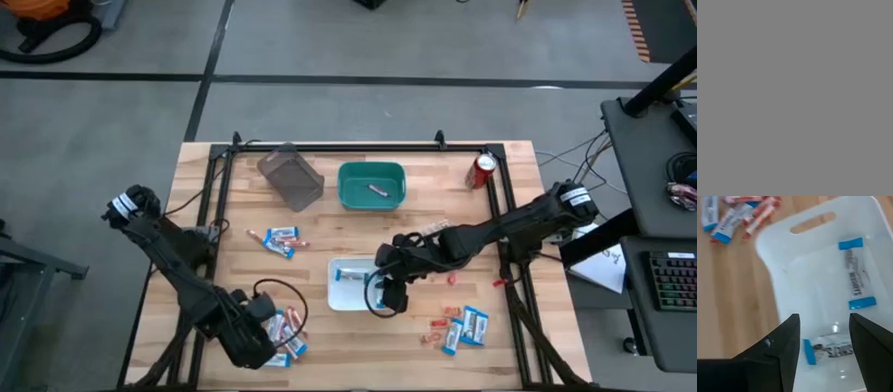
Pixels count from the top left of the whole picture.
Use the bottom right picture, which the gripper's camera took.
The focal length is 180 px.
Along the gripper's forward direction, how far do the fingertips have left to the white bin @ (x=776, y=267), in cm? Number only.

13.2

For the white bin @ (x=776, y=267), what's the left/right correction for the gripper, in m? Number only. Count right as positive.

-0.058

